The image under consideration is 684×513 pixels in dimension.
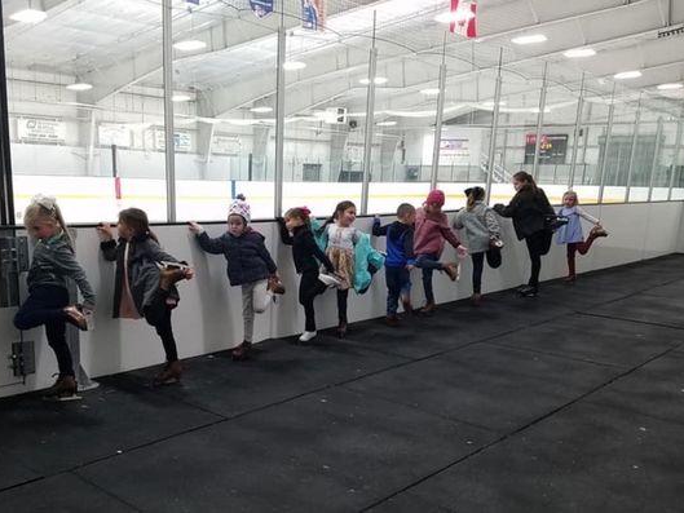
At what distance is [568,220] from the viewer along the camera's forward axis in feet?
28.7

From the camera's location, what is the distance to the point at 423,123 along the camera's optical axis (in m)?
7.79

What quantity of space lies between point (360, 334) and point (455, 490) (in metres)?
3.00

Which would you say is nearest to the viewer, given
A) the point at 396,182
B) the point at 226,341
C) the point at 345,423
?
the point at 345,423

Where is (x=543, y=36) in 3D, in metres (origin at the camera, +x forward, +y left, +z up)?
(15.82, -5.20, 5.66)

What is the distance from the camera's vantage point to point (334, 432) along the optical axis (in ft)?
11.8

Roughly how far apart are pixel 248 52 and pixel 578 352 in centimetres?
427

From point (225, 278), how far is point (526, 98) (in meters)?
5.61

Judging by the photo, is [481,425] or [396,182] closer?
[481,425]

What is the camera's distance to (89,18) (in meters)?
7.18

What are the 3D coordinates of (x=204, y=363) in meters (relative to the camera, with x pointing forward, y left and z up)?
(4.82, 1.08, -0.84)

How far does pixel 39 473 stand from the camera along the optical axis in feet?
9.73

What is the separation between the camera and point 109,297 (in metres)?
4.39

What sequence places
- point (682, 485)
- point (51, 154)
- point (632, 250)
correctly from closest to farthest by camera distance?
1. point (682, 485)
2. point (51, 154)
3. point (632, 250)

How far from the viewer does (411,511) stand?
108 inches

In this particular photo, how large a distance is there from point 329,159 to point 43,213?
4632 millimetres

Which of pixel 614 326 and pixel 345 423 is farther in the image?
pixel 614 326

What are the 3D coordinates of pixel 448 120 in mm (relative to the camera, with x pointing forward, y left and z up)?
(7875, -1360, 1742)

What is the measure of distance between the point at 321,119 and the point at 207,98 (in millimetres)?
1779

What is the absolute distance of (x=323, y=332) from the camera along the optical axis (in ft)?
19.4

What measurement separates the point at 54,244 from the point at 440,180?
204 inches

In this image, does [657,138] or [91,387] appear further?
[657,138]

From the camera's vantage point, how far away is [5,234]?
12.6ft
